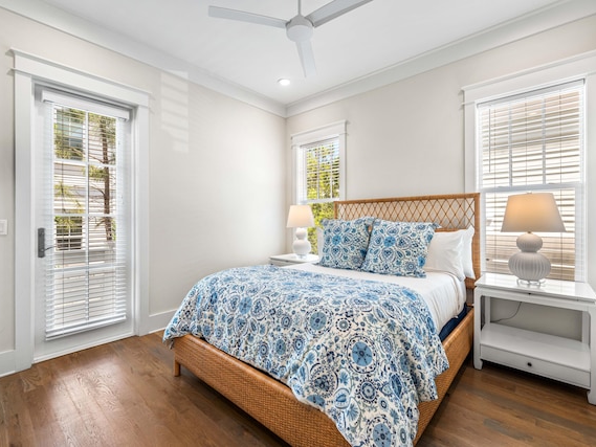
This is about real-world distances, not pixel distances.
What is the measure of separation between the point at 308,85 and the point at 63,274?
3368mm

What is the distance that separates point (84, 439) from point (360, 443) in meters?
1.51

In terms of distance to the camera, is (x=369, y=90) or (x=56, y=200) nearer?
(x=56, y=200)

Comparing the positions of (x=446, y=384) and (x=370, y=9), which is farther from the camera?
(x=370, y=9)

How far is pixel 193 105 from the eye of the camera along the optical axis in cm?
340

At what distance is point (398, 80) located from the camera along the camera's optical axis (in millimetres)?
3292

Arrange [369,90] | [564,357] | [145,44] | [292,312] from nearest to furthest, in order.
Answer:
[292,312], [564,357], [145,44], [369,90]

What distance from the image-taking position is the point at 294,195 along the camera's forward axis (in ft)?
14.5

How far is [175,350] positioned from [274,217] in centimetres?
249

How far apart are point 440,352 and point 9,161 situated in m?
3.27

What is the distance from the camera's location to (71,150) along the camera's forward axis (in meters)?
2.64

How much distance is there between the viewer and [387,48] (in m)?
2.99

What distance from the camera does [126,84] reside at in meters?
2.86

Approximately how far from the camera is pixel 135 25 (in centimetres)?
268

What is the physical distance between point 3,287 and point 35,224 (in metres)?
0.52

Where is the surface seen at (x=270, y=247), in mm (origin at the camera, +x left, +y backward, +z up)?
(402, -4344, -354)

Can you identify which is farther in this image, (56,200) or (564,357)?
(56,200)

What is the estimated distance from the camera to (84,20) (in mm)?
2575

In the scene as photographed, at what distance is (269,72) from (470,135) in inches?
90.5

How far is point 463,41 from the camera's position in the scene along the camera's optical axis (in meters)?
2.83

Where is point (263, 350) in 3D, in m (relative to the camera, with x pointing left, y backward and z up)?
(0.19, -1.64, -0.70)

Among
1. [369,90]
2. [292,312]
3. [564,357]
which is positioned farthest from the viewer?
[369,90]

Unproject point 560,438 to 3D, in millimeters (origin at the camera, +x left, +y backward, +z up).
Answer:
(-1406, -1579, -1149)
